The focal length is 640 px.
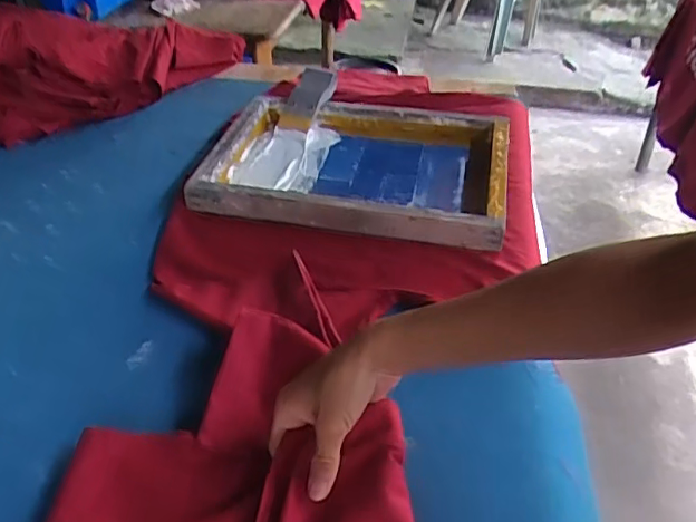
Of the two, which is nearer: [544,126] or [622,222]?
[622,222]

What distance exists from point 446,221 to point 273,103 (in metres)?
0.40

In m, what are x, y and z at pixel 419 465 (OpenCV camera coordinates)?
(0.061, 0.172, 0.539)

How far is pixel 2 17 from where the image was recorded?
1113mm

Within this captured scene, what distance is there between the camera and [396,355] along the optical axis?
47.7 centimetres

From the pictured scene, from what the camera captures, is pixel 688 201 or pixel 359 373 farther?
pixel 688 201

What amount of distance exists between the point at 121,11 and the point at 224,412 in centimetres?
168.9

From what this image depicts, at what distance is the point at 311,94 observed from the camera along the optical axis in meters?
0.96

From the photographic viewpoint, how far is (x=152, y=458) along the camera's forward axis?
0.52 meters

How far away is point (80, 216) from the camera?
0.82 m

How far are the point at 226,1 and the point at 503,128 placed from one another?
133.6 cm

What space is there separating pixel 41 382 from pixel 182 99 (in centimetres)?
55.9

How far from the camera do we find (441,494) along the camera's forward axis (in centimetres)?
52.2

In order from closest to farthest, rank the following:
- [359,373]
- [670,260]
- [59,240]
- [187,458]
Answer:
[670,260] < [359,373] < [187,458] < [59,240]

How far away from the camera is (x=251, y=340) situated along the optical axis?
1.940ft

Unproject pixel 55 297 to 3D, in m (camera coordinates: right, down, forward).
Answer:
(-0.320, 0.040, 0.699)

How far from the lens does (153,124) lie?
99.2 cm

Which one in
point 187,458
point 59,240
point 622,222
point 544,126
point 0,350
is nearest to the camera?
point 187,458

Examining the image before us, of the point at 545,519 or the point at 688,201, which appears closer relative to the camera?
the point at 545,519

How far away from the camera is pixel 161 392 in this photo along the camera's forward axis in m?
0.61

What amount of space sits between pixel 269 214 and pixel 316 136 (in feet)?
0.72

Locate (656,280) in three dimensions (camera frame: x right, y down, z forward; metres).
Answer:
(0.199, 0.013, 0.413)

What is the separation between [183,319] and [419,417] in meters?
0.27
